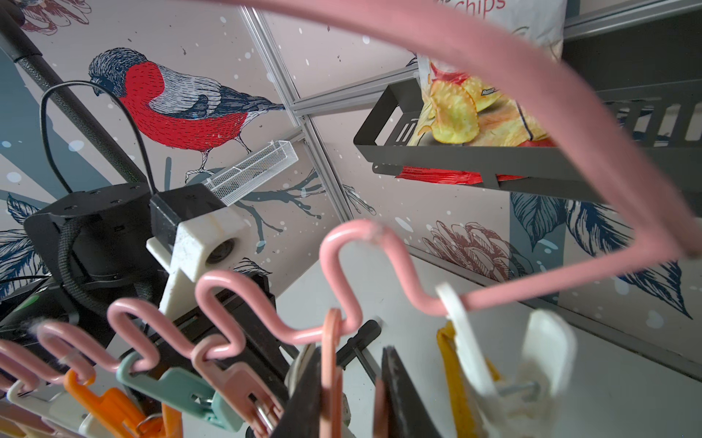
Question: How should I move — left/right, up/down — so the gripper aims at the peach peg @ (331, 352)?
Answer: left 0.8 cm and up 1.1 cm

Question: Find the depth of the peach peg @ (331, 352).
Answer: 8.5 cm

